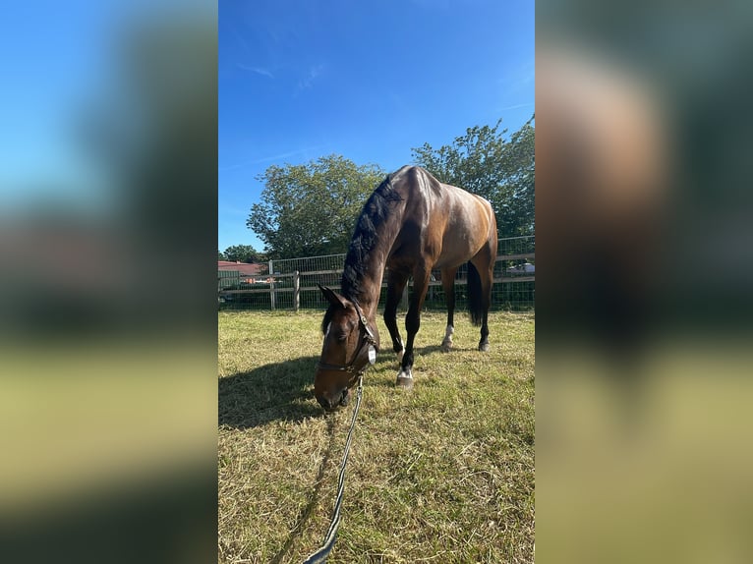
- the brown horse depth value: 2.73 m.
